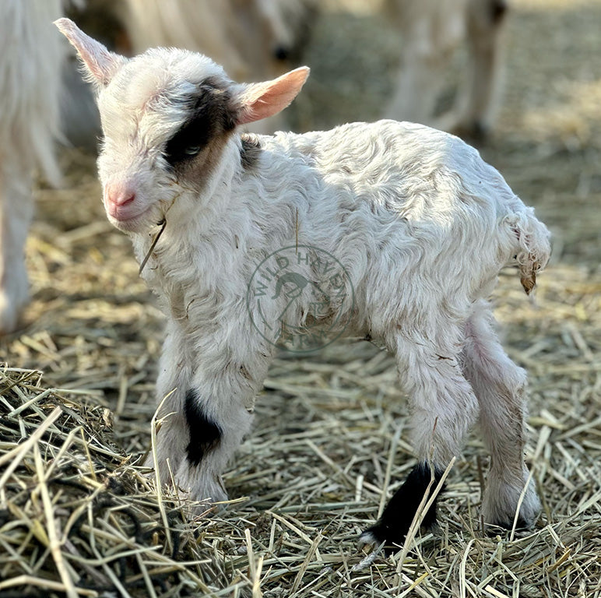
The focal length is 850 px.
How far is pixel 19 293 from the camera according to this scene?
12.7 feet

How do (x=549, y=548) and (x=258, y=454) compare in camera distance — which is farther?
(x=258, y=454)

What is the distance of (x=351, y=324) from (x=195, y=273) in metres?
0.48

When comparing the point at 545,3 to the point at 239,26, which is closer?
the point at 239,26

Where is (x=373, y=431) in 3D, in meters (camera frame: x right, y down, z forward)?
(0.27, 0.50, 3.20)

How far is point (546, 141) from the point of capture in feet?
21.2

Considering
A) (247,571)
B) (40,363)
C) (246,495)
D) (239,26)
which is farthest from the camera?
(239,26)

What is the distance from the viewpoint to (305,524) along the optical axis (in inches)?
99.2

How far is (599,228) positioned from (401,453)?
259cm

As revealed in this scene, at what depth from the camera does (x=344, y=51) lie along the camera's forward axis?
28.1ft

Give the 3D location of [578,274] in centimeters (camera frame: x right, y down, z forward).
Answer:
(148, -13, 451)

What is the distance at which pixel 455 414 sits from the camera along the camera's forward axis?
2.29 metres

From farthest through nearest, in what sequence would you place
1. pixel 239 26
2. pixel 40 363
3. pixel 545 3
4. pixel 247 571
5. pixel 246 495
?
pixel 545 3 → pixel 239 26 → pixel 40 363 → pixel 246 495 → pixel 247 571

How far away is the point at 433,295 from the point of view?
226 cm

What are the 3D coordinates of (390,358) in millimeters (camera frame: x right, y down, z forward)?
(411, 272, 3873)

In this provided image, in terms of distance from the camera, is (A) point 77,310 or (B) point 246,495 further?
(A) point 77,310

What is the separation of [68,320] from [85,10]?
2017 mm

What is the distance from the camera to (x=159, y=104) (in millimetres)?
1988

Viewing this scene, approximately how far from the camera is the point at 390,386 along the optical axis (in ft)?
11.8

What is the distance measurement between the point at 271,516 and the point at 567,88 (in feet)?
19.9

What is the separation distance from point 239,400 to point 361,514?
2.09 feet

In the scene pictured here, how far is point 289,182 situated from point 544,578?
4.15 ft

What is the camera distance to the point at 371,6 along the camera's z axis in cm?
604
